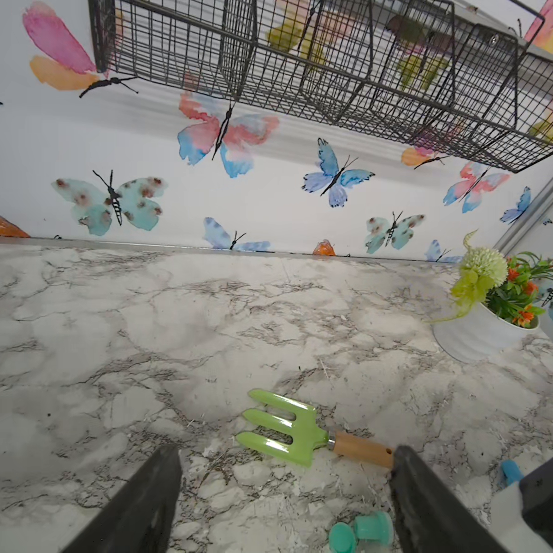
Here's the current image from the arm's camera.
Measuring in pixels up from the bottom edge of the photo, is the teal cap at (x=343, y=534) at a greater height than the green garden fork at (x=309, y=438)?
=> no
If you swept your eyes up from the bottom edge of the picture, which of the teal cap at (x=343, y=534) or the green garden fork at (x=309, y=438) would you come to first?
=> the teal cap
